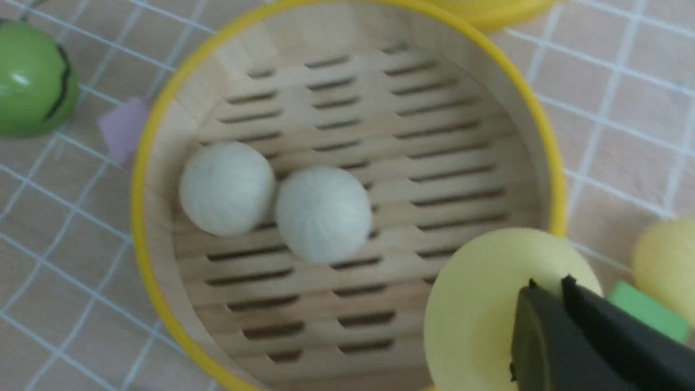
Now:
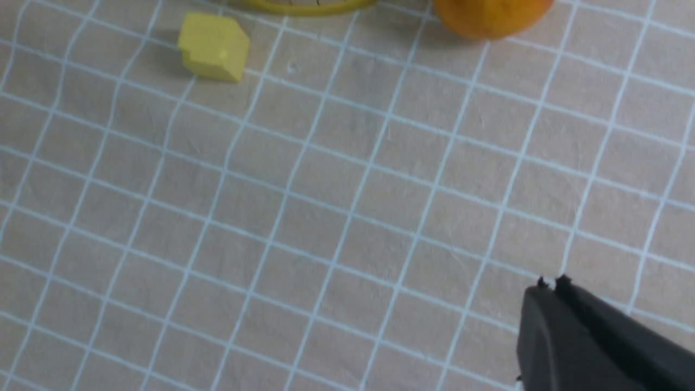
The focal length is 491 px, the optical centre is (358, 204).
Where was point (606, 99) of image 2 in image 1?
out of view
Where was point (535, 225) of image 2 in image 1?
out of view
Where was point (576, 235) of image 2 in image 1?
out of view
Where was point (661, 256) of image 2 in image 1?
out of view
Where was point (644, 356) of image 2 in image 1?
on the gripper
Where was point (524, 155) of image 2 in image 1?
out of view
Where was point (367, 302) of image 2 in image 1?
out of view
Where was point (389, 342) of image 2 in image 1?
out of view
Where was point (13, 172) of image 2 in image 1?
out of view
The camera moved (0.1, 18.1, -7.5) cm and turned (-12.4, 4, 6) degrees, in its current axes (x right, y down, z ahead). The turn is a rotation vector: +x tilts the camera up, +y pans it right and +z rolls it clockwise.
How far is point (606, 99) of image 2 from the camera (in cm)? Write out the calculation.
Same point in image 1: out of view, so can't triangulate
Estimated depth ≈ 35.2 cm
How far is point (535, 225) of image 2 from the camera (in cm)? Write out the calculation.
Same point in image 1: out of view, so can't triangulate
Estimated depth ≈ 34.7 cm
